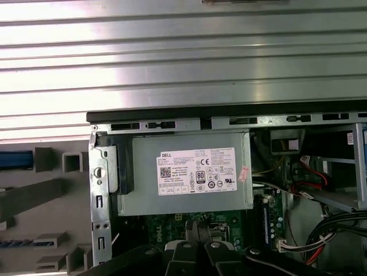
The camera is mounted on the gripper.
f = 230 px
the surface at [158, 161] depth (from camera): 22.2 cm
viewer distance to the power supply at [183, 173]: 22.2 cm
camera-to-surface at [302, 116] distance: 21.8 cm
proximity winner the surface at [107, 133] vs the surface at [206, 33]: The surface at [107, 133]
